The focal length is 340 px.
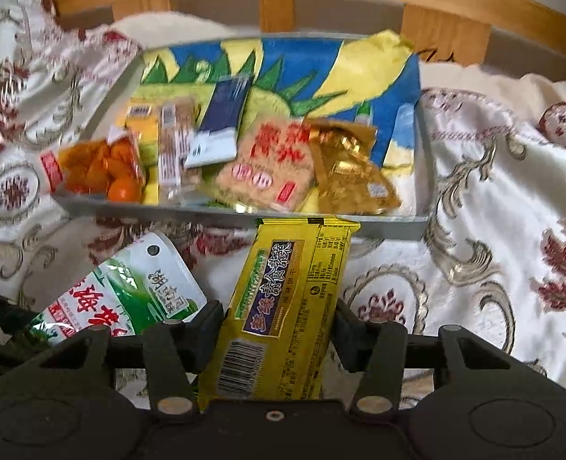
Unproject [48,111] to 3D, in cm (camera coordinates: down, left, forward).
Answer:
(-15.1, 29.7, 33.8)

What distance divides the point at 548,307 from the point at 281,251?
0.188 meters

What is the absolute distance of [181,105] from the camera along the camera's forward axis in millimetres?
322

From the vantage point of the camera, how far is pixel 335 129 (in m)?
0.275

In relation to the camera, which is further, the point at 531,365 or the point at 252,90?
the point at 252,90

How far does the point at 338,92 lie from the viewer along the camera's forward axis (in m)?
0.345

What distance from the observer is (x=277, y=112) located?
338mm

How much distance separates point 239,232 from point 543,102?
1.125ft

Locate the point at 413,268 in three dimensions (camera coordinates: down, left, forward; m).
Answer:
(0.027, -0.092, 0.227)

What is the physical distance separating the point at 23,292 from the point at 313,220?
0.856ft

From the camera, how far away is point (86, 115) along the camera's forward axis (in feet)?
1.156

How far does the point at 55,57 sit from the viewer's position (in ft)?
1.144

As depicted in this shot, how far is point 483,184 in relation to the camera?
0.252 m

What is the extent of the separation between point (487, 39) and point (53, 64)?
22.46 inches

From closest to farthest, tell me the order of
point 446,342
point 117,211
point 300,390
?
point 446,342 → point 300,390 → point 117,211

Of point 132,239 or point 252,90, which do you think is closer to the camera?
point 132,239

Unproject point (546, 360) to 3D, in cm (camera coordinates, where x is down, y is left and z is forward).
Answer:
(7.9, -16.0, 14.9)

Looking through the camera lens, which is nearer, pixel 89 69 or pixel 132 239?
pixel 132 239

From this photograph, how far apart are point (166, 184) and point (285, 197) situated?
0.329 ft

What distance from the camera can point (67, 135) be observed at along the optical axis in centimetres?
33.5

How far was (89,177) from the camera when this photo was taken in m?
0.281

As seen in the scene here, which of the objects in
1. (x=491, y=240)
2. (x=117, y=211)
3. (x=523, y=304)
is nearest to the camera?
(x=523, y=304)

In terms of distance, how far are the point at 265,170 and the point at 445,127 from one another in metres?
0.177
